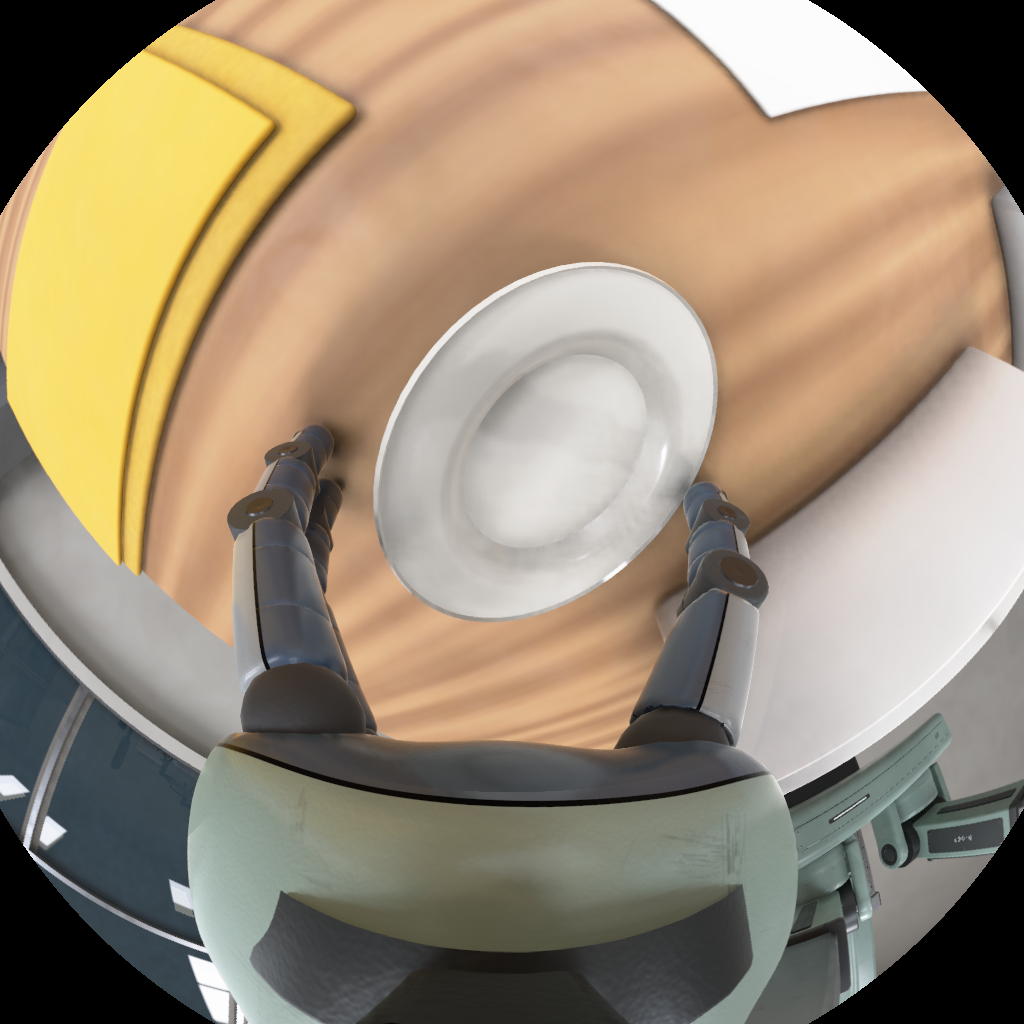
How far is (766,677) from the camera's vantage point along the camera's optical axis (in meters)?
0.105

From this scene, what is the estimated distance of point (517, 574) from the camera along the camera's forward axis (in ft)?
0.394

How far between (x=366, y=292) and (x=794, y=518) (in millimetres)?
206

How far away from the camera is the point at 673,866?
1.8cm

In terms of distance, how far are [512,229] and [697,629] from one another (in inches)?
4.71

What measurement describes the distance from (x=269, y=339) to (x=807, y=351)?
0.212m

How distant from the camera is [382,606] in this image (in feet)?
0.585

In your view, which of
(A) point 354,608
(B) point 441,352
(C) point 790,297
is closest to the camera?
(B) point 441,352

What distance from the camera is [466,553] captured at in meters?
0.102

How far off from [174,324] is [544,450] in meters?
0.160

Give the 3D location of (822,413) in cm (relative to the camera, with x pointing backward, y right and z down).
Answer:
(-11.4, 14.0, -4.4)

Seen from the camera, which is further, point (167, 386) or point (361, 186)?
point (167, 386)

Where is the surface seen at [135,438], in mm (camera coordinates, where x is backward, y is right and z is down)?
(-110, -199, -39)

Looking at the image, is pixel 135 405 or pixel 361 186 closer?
pixel 361 186

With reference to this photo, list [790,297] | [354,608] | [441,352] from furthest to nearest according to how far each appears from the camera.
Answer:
[354,608] → [790,297] → [441,352]

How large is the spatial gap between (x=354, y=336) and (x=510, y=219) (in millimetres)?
65

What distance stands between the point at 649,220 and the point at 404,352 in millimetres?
94

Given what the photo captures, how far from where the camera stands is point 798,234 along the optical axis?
73mm

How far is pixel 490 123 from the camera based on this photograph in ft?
0.207

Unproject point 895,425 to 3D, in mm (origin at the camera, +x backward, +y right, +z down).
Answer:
(-108, 209, -47)

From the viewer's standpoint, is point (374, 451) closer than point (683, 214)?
No

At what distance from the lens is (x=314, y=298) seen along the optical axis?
0.312ft

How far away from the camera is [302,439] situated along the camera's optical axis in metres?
0.102
